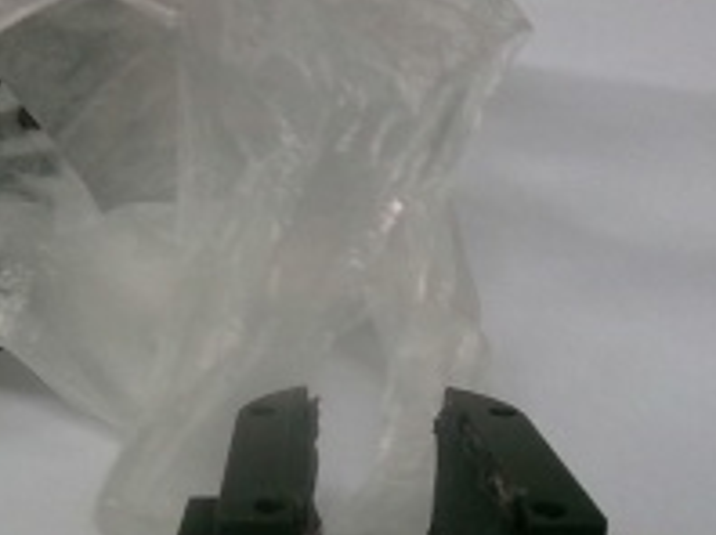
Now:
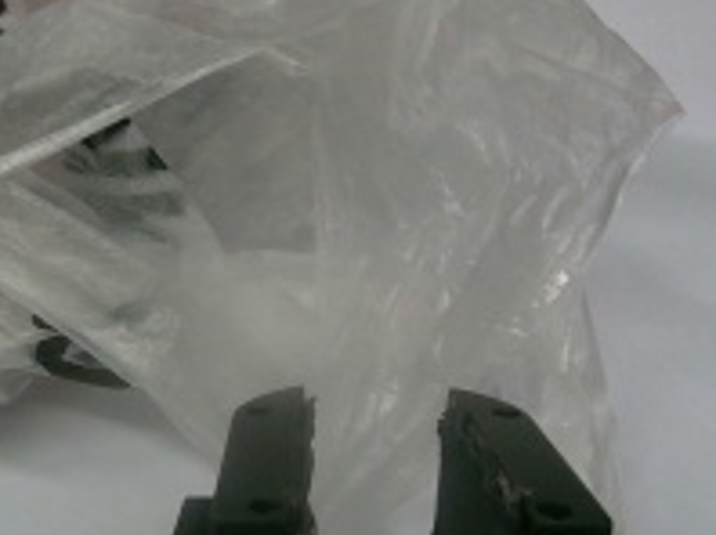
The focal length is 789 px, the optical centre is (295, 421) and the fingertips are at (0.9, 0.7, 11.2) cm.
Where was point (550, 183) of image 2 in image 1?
[377, 107]
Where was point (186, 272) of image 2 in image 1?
[60, 232]
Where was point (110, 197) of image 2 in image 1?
out of view
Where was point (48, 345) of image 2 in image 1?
out of view
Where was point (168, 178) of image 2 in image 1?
[40, 138]
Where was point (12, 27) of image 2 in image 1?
out of view
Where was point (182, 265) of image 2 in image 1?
[56, 225]
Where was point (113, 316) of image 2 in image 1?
out of view
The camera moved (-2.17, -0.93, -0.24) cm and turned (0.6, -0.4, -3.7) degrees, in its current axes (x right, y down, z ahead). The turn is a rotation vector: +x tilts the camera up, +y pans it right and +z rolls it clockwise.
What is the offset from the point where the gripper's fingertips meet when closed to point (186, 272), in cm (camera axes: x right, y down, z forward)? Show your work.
Same point in image 1: (60, 232)
Lens distortion: small
Without the rotation = (60, 232) rotated by (-0.6, 0.4, 3.7) degrees = (79, 227)
Shift in x = 79 - 186 = -107 px
Pixels from centre = 79 - 295 = -216 px
Depth = (focal length * move right - pixels from centre * move ahead) / shift = (789 * (-2.17) - (-216) * (-0.24)) / (-107) = (-1712.13 - 51.84) / (-107) = -1763.97 / (-107) = 16.5 cm
Right of the camera = (x - centre x) * depth / focal length = (186 - 295) * 16.5 / 789 = -2.3 cm
Down from the camera = (y - centre y) * depth / focal length = (272 - 421) * 16.5 / 789 = -3.1 cm
From the fingertips = (right, down, depth) - fingertips = (-2.3, -3.1, 16.5) - (0.9, 0.7, 11.2) = (-3.2, -3.8, 5.3) cm
Between the fingers? no
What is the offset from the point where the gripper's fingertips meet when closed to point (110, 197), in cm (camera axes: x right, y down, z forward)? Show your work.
Same point in image 1: out of view, so can't triangulate
Depth by eye ≈ 16.6 cm
Right of the camera = (x - centre x) * depth / focal length = (110 - 295) * 16.6 / 789 = -3.9 cm
Down from the camera = (y - centre y) * depth / focal length = (197 - 421) * 16.6 / 789 = -4.7 cm
From the fingertips = (right, down, depth) - fingertips = (-3.9, -4.7, 16.6) - (0.9, 0.7, 11.2) = (-4.8, -5.4, 5.4) cm
Between the fingers? no
